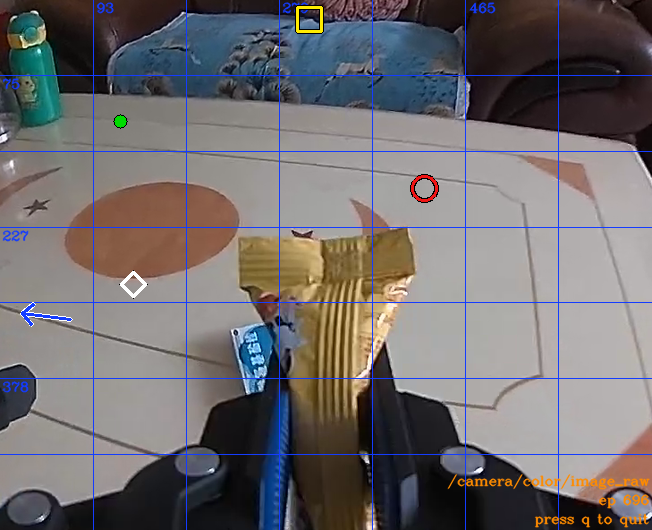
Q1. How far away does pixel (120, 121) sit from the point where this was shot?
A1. About 86.2 cm.

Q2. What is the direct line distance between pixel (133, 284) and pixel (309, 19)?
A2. About 124.0 cm.

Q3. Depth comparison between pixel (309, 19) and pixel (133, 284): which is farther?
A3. Pixel (309, 19).

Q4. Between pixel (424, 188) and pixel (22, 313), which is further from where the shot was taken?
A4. Pixel (424, 188).

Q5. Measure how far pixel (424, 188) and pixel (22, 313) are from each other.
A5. About 48.9 cm.

